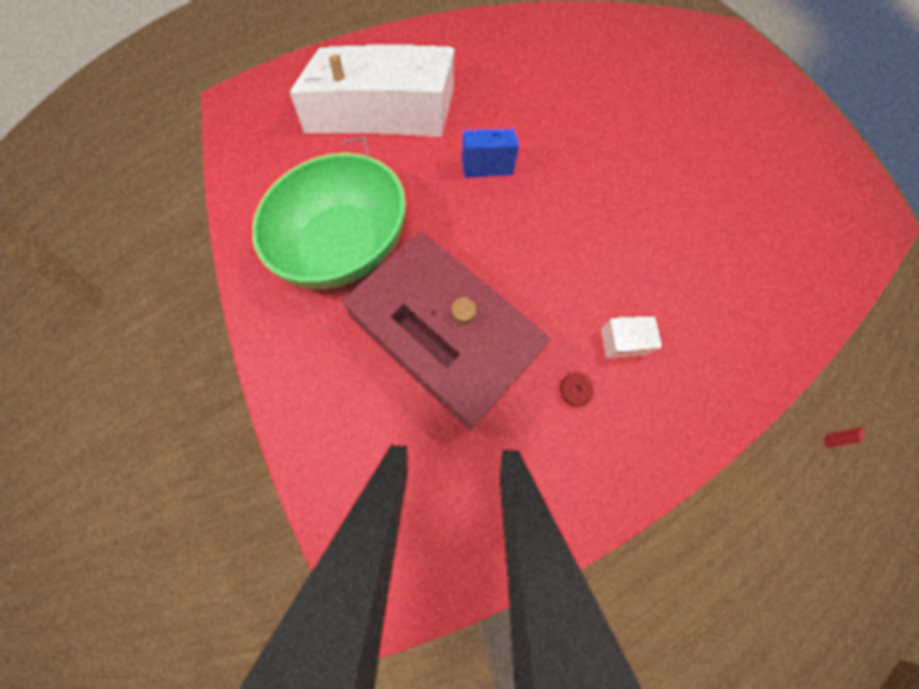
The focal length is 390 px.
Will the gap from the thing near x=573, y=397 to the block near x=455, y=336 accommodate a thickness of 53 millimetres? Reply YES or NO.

NO.

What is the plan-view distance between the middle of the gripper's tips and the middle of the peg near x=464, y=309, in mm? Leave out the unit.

129

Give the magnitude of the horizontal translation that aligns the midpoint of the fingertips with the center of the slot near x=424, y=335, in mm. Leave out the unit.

111

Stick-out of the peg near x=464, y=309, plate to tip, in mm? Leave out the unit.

12

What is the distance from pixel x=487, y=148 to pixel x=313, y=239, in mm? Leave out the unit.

221

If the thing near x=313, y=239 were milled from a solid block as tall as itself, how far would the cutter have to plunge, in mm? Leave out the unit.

51

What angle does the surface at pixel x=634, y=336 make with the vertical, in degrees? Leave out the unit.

90

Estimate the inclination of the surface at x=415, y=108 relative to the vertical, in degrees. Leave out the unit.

0

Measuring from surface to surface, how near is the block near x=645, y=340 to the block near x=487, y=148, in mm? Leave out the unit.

217

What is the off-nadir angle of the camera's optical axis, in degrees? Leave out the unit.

18

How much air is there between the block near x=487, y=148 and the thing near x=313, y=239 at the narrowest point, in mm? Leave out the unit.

87

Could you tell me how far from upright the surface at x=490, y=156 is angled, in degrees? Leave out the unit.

0

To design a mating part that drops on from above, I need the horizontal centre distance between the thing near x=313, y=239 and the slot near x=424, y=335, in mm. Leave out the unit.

166

